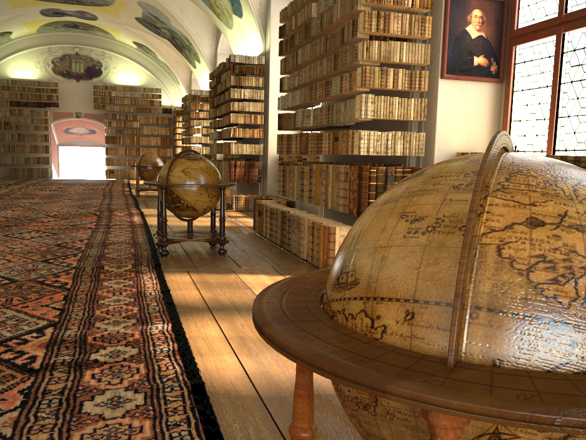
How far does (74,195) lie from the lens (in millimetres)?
17152

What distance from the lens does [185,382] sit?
323cm

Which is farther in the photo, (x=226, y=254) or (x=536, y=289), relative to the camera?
(x=226, y=254)

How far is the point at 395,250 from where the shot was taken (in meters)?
1.21

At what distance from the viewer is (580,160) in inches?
192

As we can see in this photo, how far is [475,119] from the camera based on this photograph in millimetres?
6780

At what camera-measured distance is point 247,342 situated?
161 inches

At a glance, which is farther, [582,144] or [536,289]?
[582,144]

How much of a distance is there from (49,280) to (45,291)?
51 cm

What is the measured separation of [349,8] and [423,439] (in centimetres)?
626

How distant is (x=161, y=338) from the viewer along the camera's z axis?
404 centimetres

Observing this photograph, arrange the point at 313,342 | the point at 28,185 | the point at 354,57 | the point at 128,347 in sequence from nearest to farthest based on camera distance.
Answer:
the point at 313,342, the point at 128,347, the point at 354,57, the point at 28,185

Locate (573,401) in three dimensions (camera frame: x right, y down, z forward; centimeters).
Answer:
(45, 29, 89)

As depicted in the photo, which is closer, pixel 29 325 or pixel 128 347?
pixel 128 347

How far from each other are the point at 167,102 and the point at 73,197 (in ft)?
48.9

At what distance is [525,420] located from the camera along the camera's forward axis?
0.86m

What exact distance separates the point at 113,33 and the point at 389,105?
24.9 meters

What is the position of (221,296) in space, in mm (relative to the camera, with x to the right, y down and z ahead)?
(-699, 749, 5400)

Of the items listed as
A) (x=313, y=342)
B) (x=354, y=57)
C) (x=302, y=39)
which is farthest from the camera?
(x=302, y=39)

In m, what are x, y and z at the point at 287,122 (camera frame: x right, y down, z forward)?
(-0.09, -1.61, 9.21)

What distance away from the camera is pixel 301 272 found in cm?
665

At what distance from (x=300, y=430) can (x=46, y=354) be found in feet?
8.36

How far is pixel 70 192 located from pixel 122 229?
383 inches
